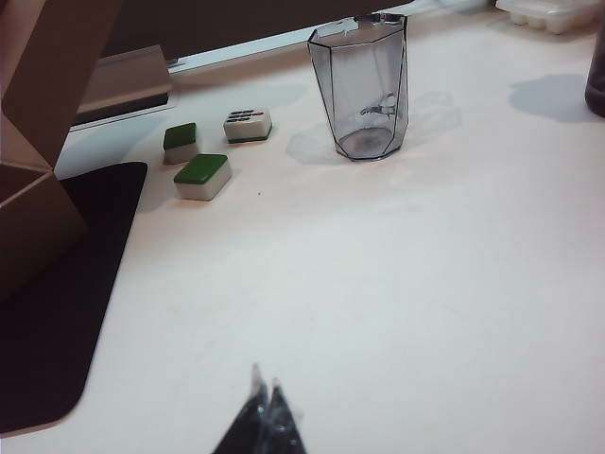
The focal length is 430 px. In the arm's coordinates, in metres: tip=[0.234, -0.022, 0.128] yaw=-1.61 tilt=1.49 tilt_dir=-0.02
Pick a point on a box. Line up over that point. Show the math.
Box: at (38, 142)
Spot straight below the gripper: below the picture
Offset right in the picture ≈ -0.201 m
Offset up in the picture ≈ 0.232 m
Picture right, in the arm's axes = (cos(yaw), sin(yaw)) = (cos(-1.61), sin(-1.61)) = (-0.039, -0.999)
Picture up, in the arm's axes = (-sin(yaw), cos(yaw)) = (0.999, -0.039)
Move = offset right · picture right + offset up · picture up = -0.201 · (-0.039, -0.999) + 0.232 · (0.999, -0.039) = (0.240, 0.192) m
New position = tip + move = (0.234, -0.022) + (0.240, 0.192) = (0.474, 0.170) m
Distance to move = √(0.240² + 0.192²) = 0.307 m
Already lined up (within 0.02 m)? 0.307 ≥ 0.02, so no
